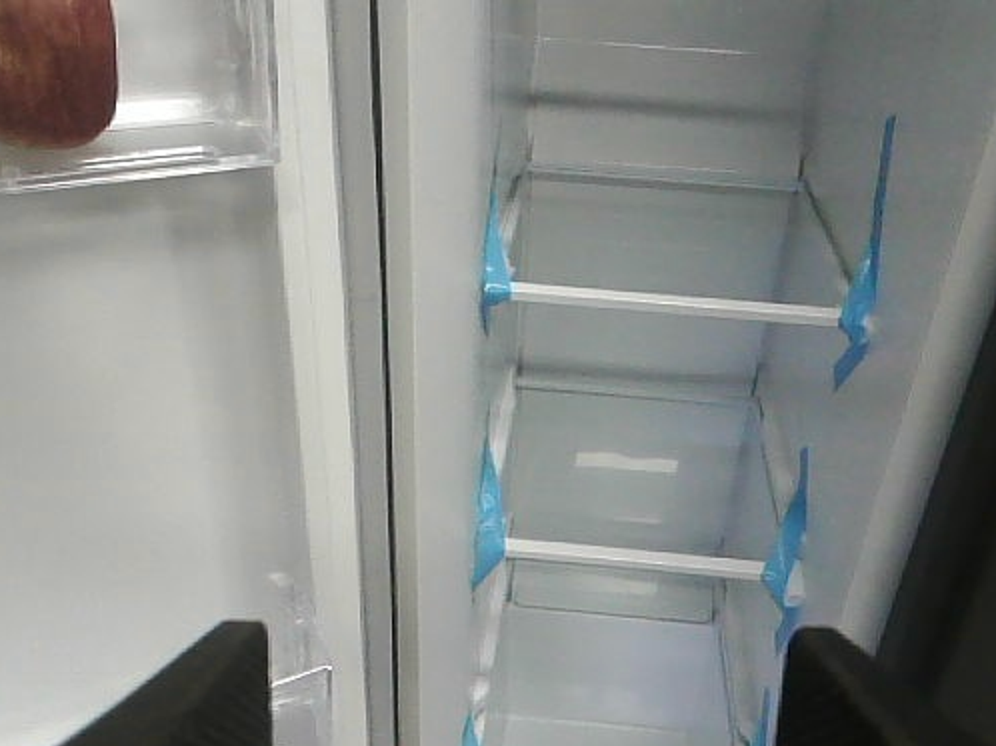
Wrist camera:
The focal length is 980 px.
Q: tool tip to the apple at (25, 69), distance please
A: approx 33.4 centimeters
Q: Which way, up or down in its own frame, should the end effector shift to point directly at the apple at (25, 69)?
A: up
